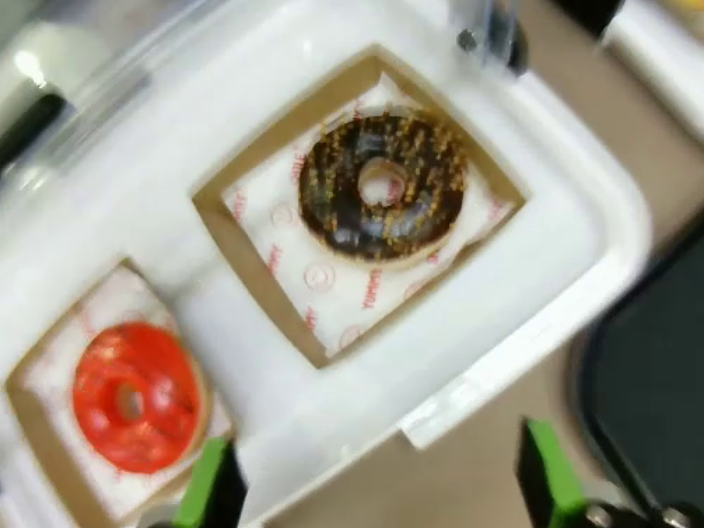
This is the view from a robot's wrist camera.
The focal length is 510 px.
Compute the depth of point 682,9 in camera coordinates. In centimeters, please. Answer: 26.7
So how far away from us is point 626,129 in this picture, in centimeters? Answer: 28.4
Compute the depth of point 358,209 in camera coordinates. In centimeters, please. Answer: 26.7
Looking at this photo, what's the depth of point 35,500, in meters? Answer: 0.285
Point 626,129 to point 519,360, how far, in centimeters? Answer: 16.6
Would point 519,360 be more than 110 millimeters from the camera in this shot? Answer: Yes.
